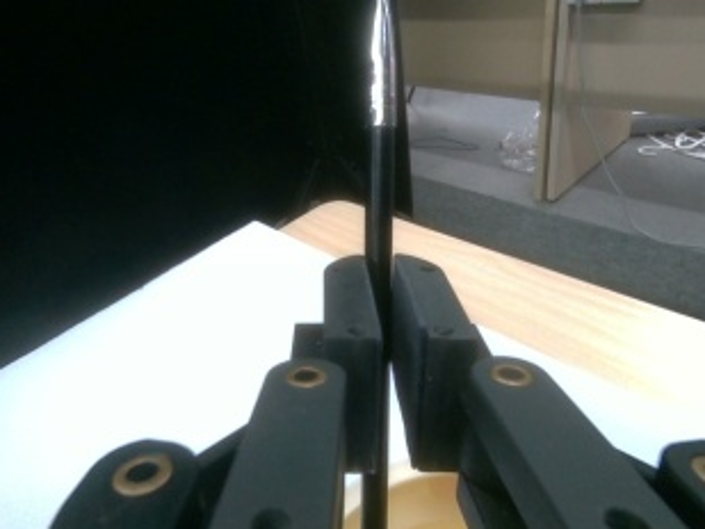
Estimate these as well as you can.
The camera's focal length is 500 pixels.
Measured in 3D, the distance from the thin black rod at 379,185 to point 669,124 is two hundred forty-three centimetres.
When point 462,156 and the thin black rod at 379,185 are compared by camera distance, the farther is point 462,156.
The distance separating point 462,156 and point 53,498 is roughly two hundred five centimetres.
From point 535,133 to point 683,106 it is eighty-five centimetres.
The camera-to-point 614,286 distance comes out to one hundred forty-three centimetres.
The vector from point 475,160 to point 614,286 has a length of eighty-four centimetres.
